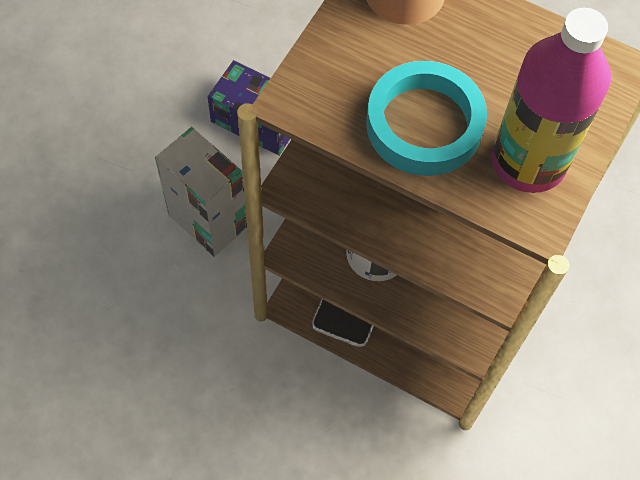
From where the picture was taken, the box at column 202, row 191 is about 1.25 meters away.
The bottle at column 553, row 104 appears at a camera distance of 0.76 meters.
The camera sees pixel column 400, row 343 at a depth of 1.34 meters.
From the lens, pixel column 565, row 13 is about 1.59 meters away.
